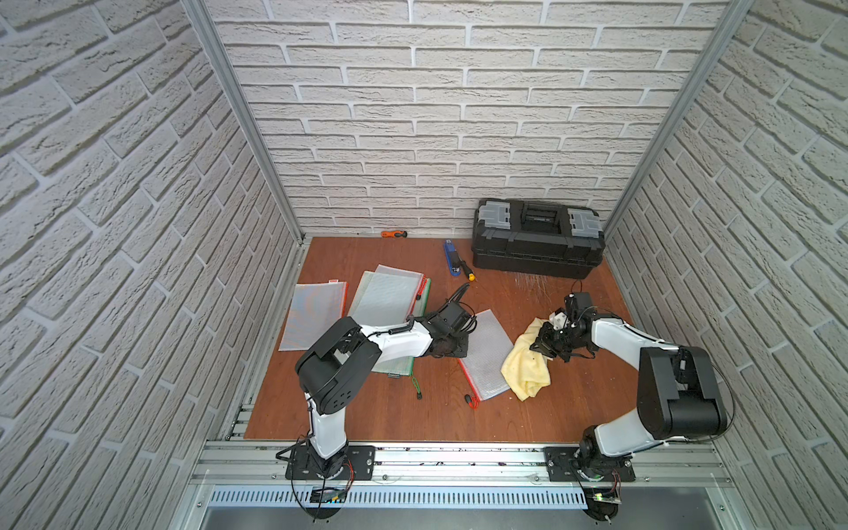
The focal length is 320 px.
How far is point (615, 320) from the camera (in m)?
0.666
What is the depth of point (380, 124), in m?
0.936
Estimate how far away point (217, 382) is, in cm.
81.6
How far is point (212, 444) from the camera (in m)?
0.799
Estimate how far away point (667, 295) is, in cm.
93.0
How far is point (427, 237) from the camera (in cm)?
125.6
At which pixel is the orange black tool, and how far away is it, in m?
(384, 234), 1.237 m
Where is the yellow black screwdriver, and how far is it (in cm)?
(471, 275), 109.3 cm
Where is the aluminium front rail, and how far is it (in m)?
(698, 464), 0.769 m
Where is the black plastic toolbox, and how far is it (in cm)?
(510, 235), 100.3 cm
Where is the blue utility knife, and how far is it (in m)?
(453, 257), 1.158 m
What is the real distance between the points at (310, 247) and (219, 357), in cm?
50.1
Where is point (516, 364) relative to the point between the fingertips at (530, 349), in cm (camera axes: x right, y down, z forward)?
-4.3, 3.9, -1.5
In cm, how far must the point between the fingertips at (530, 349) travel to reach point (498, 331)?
11.1
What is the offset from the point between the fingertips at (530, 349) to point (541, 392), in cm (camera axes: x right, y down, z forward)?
1.3, 10.2, -5.5
